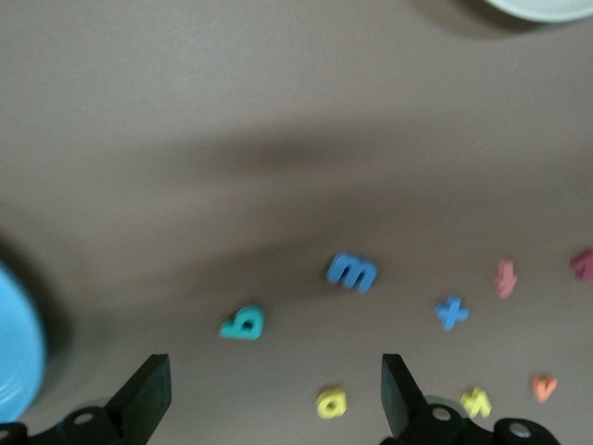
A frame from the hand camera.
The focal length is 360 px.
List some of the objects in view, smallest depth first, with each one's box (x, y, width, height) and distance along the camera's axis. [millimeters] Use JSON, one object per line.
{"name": "blue plate", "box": [0, 263, 45, 160], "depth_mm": 259}
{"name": "blue letter m", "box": [327, 252, 50, 41], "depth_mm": 292}
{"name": "blue plus sign", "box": [435, 295, 34, 36], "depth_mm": 317}
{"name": "yellow letter", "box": [317, 388, 30, 31], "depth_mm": 338}

